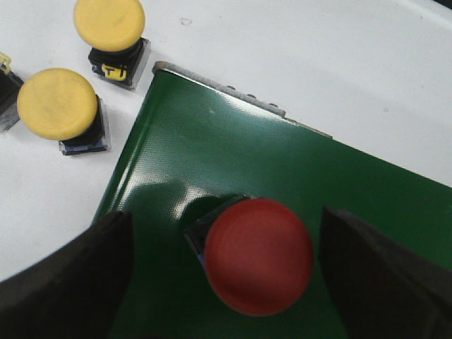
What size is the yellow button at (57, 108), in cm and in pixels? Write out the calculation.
True size ≈ 3.7 cm
Edge pixels: (57, 68), (57, 139)
Size in the image = 139 - 68 = 71 px
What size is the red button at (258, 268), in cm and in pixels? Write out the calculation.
True size ≈ 3.7 cm
Edge pixels: (258, 198), (258, 315)
Size in the image = 315 - 198 = 117 px
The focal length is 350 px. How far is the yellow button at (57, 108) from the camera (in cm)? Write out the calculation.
Depth = focal length × true size / size in the image = 350 × 3.7 / 71 = 18.2 cm
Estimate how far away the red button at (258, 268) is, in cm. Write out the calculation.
Depth = focal length × true size / size in the image = 350 × 3.7 / 117 = 11.1 cm
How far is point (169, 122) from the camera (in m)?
0.19
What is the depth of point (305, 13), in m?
0.29
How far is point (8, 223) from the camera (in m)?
0.24
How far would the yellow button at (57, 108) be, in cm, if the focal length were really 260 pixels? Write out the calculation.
Depth = focal length × true size / size in the image = 260 × 3.7 / 71 = 13.5 cm
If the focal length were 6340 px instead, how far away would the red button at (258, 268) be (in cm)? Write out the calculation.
Depth = focal length × true size / size in the image = 6340 × 3.7 / 117 = 200.5 cm
